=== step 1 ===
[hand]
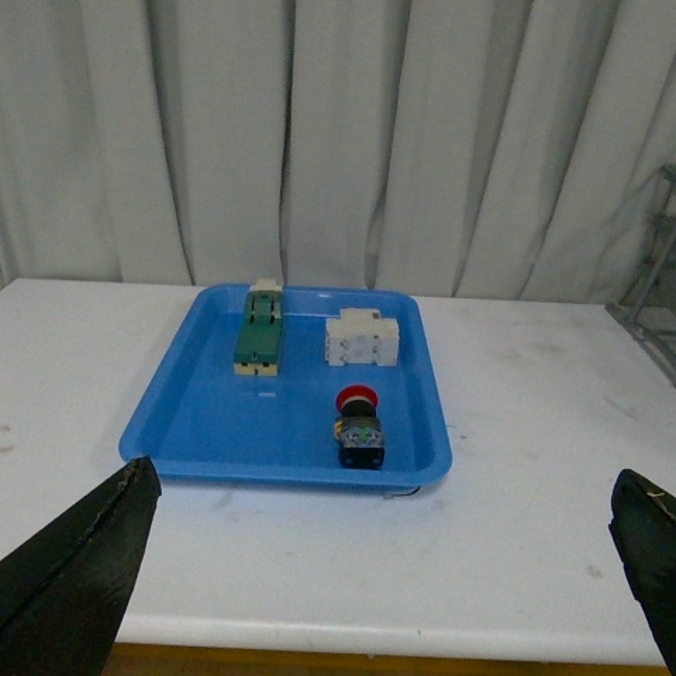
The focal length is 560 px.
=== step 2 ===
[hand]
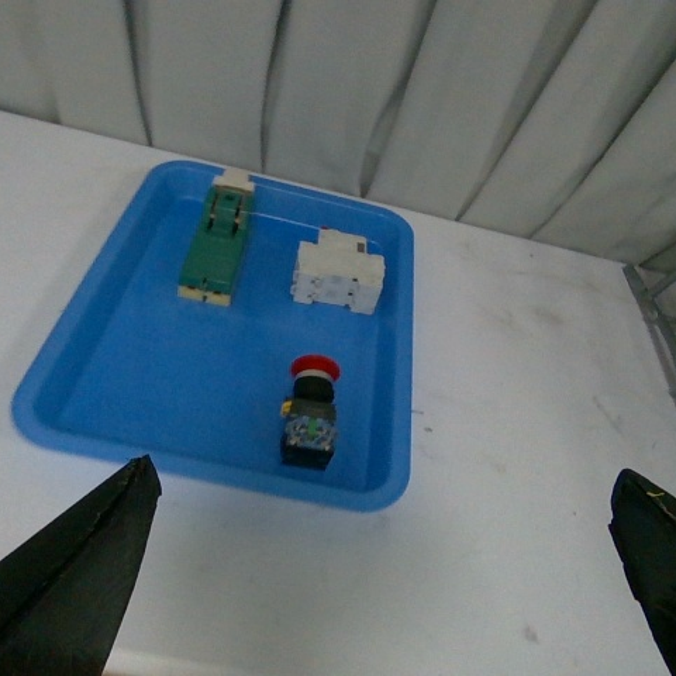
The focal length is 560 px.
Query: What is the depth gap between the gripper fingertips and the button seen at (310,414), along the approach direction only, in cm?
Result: 23.2 cm
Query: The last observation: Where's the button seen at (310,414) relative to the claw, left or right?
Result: Left
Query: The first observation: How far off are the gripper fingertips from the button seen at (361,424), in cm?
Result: 36.4 cm
